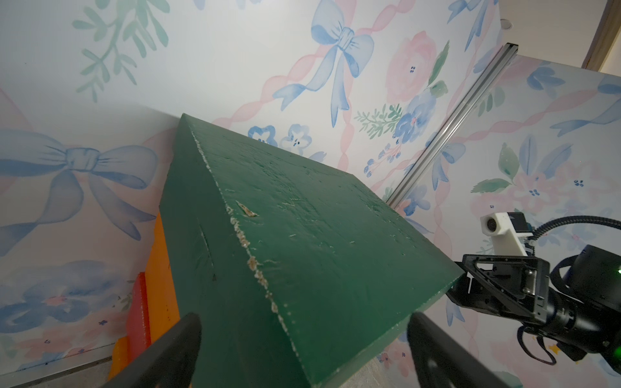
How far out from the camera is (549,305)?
26.4 centimetres

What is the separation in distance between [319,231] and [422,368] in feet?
0.31

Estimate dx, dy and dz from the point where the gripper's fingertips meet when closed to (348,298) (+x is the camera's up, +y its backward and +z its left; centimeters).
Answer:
(-0.1, -2.4, -2.3)

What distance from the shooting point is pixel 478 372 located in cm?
6.1

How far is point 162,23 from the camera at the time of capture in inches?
8.84

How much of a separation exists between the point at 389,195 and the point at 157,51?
28.95 inches

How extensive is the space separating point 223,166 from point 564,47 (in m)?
0.79

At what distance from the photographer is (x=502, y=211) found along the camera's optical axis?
23.63 inches

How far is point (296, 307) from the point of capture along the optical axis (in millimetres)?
98

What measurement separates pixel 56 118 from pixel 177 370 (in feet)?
0.94

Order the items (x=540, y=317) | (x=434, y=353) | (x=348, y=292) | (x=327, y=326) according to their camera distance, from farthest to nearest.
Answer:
(x=540, y=317) → (x=348, y=292) → (x=327, y=326) → (x=434, y=353)

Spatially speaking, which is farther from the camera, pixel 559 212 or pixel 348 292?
pixel 559 212

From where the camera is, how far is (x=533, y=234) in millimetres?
328

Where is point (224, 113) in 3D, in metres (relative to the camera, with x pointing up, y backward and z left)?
(0.113, -0.310, 0.116)

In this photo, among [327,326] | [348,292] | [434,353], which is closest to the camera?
[434,353]

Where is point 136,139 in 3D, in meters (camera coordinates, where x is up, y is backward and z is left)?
(0.067, -0.268, 0.210)

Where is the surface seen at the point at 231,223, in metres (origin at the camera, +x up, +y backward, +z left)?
(-0.014, -0.124, 0.042)

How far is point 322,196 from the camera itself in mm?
231

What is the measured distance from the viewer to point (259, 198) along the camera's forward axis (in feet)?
0.52

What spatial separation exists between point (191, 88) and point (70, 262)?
0.932ft

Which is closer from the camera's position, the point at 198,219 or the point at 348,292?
the point at 348,292

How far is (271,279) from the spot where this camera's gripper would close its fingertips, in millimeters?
23

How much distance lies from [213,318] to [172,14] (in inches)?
10.87

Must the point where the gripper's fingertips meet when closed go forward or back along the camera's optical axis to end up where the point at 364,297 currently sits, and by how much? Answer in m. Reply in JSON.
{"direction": "forward", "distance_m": 0.033}

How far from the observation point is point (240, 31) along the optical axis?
266 mm

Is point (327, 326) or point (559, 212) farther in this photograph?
point (559, 212)

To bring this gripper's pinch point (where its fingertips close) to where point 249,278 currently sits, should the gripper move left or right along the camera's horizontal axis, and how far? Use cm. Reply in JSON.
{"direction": "left", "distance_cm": 2.8}
